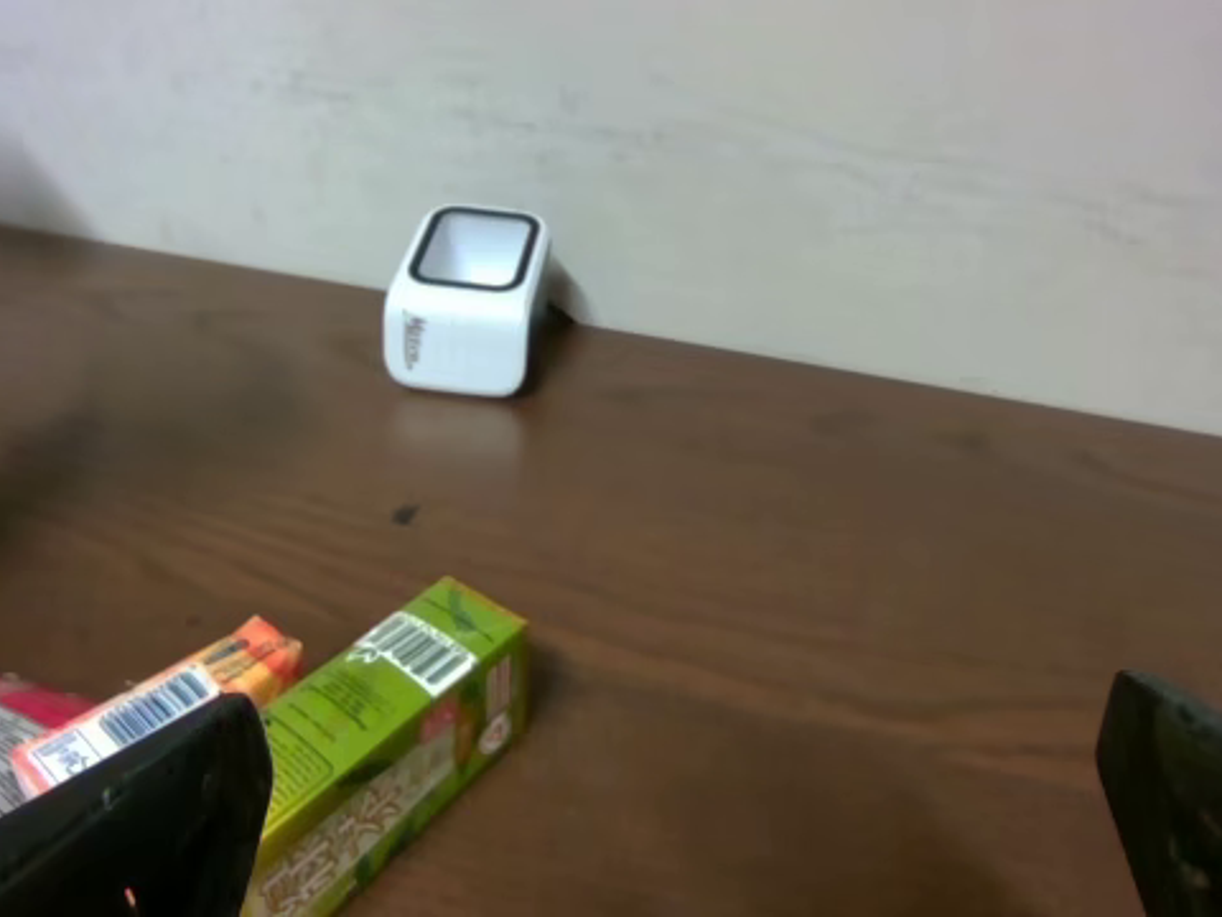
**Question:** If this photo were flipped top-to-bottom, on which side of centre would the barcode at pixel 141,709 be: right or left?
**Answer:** left

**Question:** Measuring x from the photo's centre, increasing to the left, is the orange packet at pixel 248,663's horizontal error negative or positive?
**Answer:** positive

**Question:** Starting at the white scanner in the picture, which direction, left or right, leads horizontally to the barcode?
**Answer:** left

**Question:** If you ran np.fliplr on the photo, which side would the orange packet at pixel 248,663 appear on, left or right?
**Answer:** right

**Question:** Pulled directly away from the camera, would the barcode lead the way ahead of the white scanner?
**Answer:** no

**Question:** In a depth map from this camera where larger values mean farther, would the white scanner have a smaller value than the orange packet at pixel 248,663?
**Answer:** no

